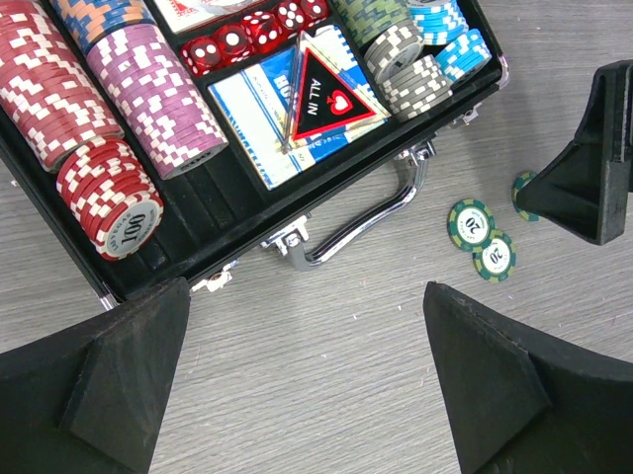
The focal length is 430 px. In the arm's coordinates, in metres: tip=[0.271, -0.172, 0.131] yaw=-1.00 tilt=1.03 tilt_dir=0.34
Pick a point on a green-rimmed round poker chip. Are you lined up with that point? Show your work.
Green-rimmed round poker chip: at (471, 224)
Going straight down, the gripper lands at: (238, 288)
Offset right in the picture ~ 0.172 m
Offset up in the picture ~ 0.046 m
Picture right, in the arm's axes = (cos(yaw), sin(yaw)) = (cos(-1.00), sin(-1.00)) = (0.540, -0.841)
Picture up, in the arm's axes = (-sin(yaw), cos(yaw)) = (0.841, 0.540)
Move = offset right * picture right + offset up * picture up = 0.172 * (0.540, -0.841) + 0.046 * (0.841, 0.540) = (0.132, -0.120) m
New position = tip + move = (0.271, -0.172) + (0.132, -0.120) = (0.403, -0.292) m
Distance to move = sqrt(0.132**2 + (-0.120)**2) = 0.178 m
Lined up (within 0.02 m)? 0.178 >= 0.02, so no
